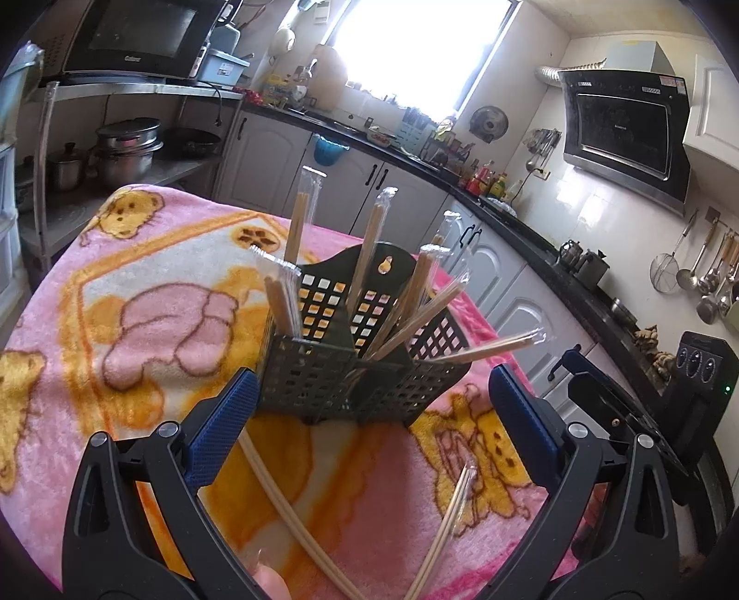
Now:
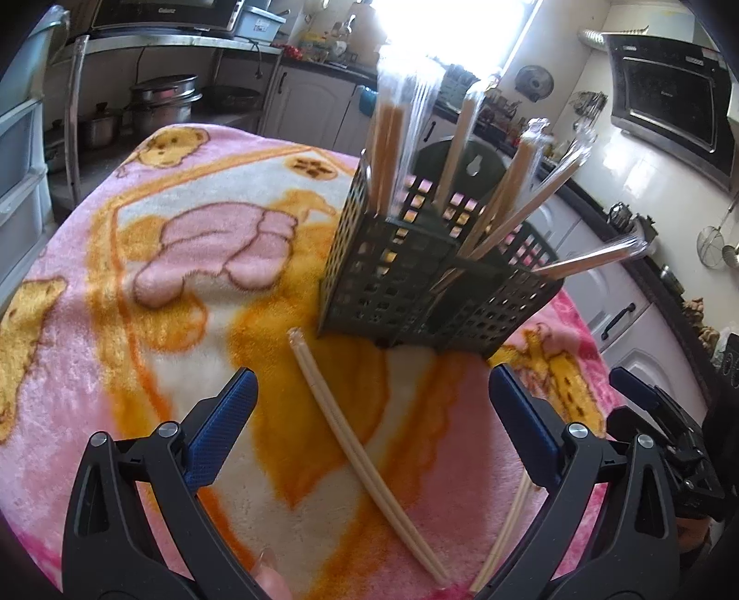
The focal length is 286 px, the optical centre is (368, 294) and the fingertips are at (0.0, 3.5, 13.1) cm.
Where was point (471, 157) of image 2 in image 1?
[382, 258]
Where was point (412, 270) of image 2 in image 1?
[322, 370]
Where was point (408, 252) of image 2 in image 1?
[315, 359]
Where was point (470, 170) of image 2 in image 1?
[381, 269]
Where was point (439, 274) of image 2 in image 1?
[345, 373]
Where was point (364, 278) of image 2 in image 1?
[283, 377]
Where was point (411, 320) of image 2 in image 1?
[329, 403]
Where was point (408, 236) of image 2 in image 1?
[313, 349]
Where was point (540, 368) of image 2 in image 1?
[466, 428]
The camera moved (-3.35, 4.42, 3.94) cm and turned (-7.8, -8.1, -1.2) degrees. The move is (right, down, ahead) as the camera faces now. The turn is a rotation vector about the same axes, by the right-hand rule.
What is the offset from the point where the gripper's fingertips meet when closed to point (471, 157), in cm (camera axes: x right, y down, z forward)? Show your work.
Match in image 1: (382, 258)
Lens distortion: too large to triangulate
Estimated depth ≈ 19.3 cm
Right of the camera ≈ 8.0 cm
Down from the camera ≈ -10.7 cm
From the fingertips = (right, down, depth) - fingertips = (8.0, -10.7, 19.3) - (0.0, 3.5, 13.1) = (8.0, -14.2, 6.2) cm
Is that point where the fingertips would close? no
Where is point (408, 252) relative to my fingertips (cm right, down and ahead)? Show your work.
Match in image 1: (315, 359)
Lens distortion: small
Without the rotation = (315, 359) rotated by (7.8, 8.1, 1.2) degrees = (356, 318)
Shift in y = 318 - 252 = 66 px
Pixels from centre = 318 - 294 = 24 px
Depth = (focal length · move down - pixels from centre · move ahead) / shift = (286 · 4.42 - 24 · 3.94) / 66 = (1264.12 - 94.56) / 66 = 1169.56 / 66 = 17.7 cm
Right of the camera = (x - centre x) · depth / focal length = (408 - 368) · 17.7 / 286 = 2.5 cm
Down from the camera = (y - centre y) · depth / focal length = (252 - 294) · 17.7 / 286 = -2.6 cm
From the fingertips = (right, down, depth) - fingertips = (2.5, -2.6, 17.7) - (0.0, 3.5, 13.1) = (2.5, -6.1, 4.6) cm
Is that point where the fingertips would close? no
